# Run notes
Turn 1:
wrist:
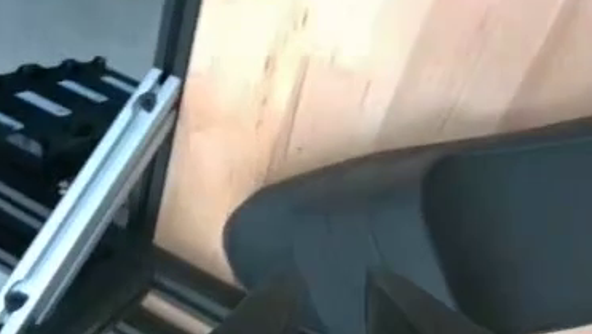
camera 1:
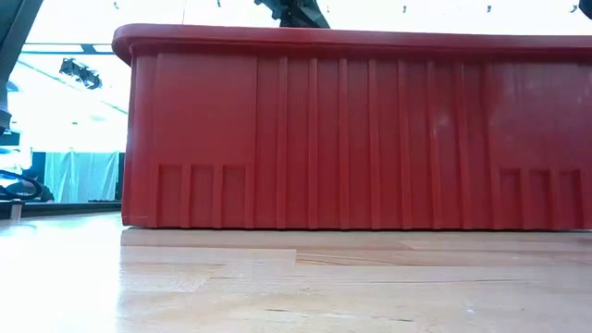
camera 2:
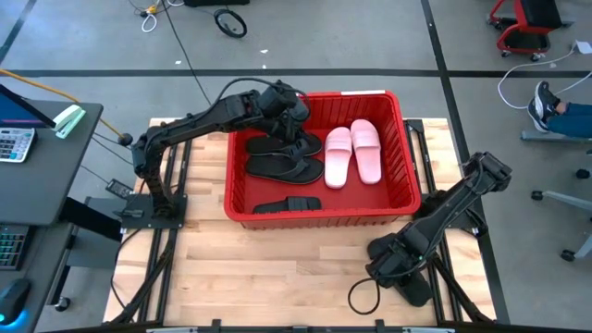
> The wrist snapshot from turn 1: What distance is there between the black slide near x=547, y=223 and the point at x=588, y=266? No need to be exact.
0.02 m
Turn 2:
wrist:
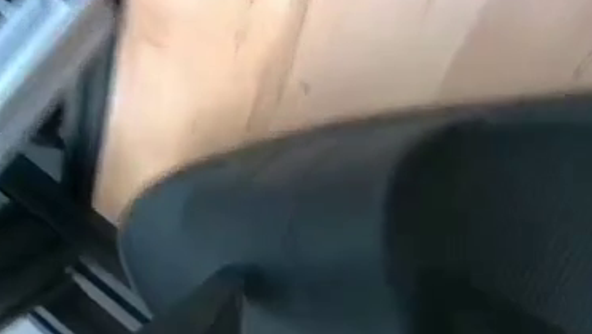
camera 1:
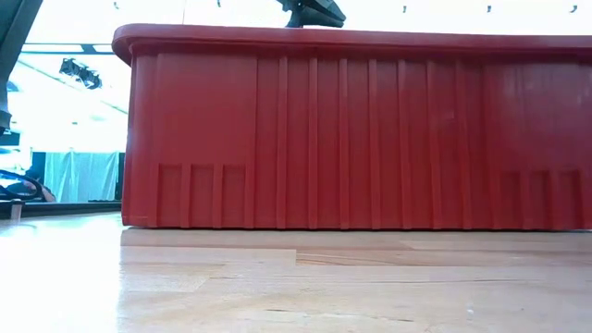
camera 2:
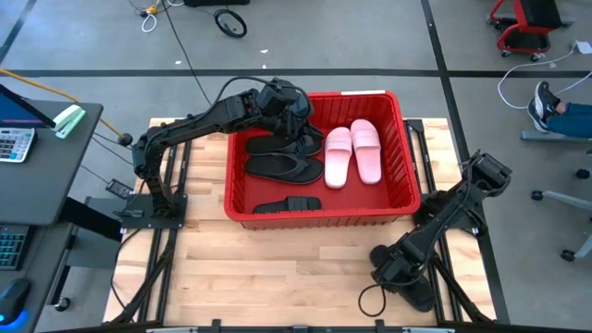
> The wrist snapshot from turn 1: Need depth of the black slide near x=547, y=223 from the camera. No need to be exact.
0.20 m
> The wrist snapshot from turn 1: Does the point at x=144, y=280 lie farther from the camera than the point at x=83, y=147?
No
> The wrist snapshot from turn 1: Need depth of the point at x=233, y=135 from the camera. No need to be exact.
0.27 m
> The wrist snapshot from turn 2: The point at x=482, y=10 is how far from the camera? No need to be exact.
0.12 m
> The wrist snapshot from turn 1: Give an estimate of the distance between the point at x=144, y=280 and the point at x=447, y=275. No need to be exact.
0.19 m
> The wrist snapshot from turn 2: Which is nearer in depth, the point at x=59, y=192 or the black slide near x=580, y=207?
The black slide near x=580, y=207
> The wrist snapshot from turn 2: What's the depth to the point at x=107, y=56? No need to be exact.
0.19 m
